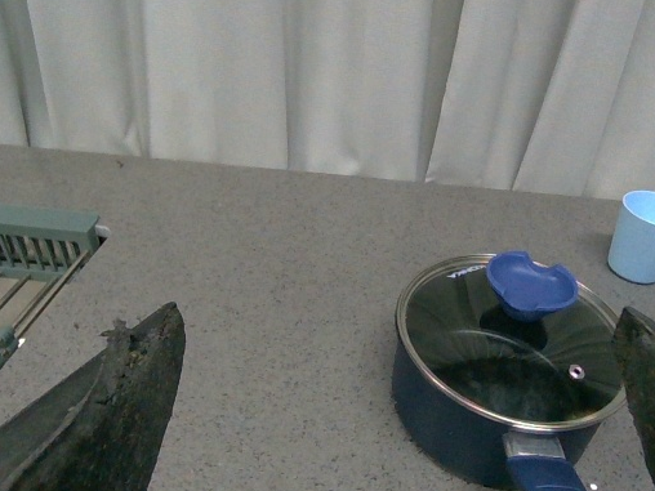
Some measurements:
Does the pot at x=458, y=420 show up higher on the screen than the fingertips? No.
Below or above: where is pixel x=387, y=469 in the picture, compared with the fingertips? Below.
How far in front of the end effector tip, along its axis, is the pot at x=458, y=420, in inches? 5.7 inches.
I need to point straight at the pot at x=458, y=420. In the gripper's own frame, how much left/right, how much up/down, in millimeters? Right: 61 millimeters, then down: 206 millimeters.
